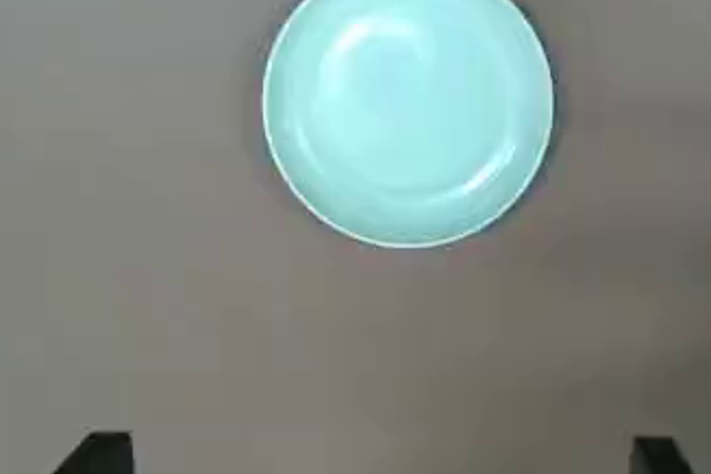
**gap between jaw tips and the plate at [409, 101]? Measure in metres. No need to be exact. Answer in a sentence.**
The gap is 0.45 meters.

